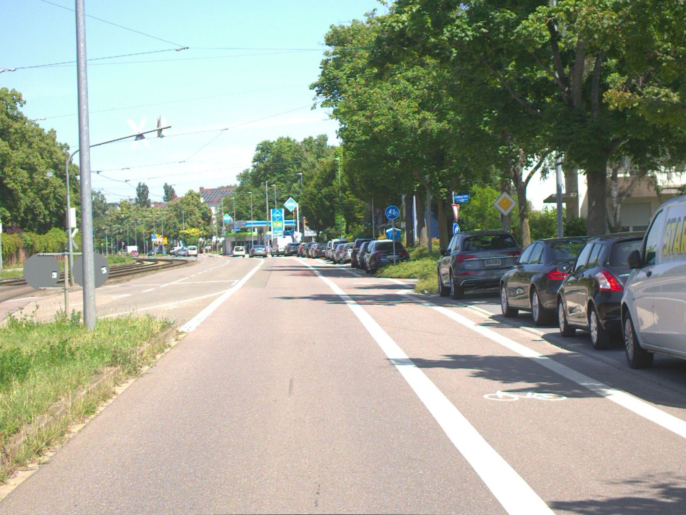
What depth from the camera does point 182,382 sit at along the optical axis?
15353mm

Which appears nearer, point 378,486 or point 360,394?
point 378,486

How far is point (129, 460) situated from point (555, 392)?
5653 millimetres

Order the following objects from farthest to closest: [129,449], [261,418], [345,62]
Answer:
[345,62] > [261,418] > [129,449]

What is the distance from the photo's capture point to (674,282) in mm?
14585

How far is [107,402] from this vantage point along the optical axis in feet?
42.7

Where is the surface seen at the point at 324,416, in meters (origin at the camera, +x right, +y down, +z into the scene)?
(-0.15, 1.33, 12.39)

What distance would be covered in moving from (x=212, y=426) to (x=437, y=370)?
18.1ft

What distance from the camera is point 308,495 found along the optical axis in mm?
8619

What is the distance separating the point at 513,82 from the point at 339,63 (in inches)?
1594

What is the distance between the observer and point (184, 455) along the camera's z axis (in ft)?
33.7

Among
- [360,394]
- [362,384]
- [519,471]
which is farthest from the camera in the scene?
[362,384]

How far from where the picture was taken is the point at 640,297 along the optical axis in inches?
644

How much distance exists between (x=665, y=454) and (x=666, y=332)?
16.7ft

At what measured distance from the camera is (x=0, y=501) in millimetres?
8394

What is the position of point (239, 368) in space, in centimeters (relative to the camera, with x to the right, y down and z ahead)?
(-121, 127, 1703)

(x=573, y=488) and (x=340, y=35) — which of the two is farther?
(x=340, y=35)

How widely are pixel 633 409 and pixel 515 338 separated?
29.0 feet

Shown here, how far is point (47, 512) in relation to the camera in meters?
7.99

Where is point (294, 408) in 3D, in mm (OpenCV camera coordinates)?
(-428, 1324, 12979)

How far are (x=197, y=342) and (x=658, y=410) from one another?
9490 mm

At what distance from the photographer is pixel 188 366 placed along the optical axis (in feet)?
56.3

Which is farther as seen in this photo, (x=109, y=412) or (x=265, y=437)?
(x=109, y=412)
